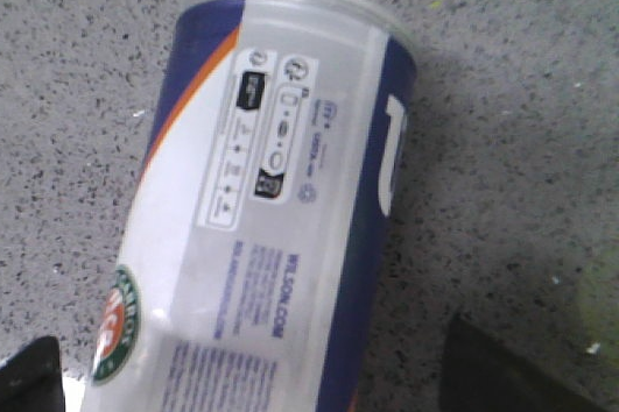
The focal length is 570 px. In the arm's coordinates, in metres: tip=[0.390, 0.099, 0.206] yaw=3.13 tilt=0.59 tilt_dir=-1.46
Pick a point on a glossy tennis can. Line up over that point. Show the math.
Glossy tennis can: at (218, 403)
Where the gripper would land: (263, 368)
Gap right in the image ~ -0.011 m
Gap up in the image ~ -0.007 m
Image right, in the arm's axes = (cos(yaw), sin(yaw)) = (cos(3.13), sin(3.13)) = (-1.000, 0.012)
Image up, in the arm's axes = (-sin(yaw), cos(yaw)) = (-0.012, -1.000)
Move = gap right * image right + gap up * image up = -0.011 * (-1.000, 0.012) + (-0.007) * (-0.012, -1.000) = (0.011, 0.007) m
Target = tip + move = (0.390, 0.099) + (0.011, 0.007) = (0.401, 0.106) m
Distance to move = sqrt(0.011**2 + 0.007**2) = 0.013 m
Lined up before the move (within 0.02 m)? 0.013 < 0.02, so yes
